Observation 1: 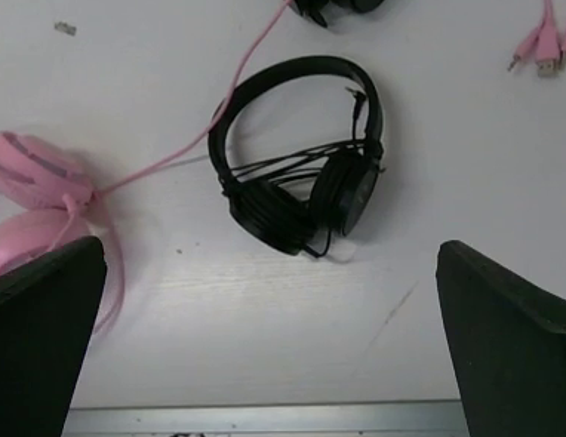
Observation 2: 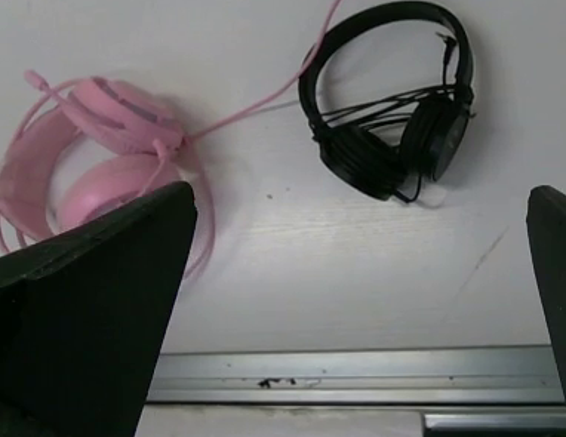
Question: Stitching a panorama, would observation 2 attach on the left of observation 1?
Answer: yes

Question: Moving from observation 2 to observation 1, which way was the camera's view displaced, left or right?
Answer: right

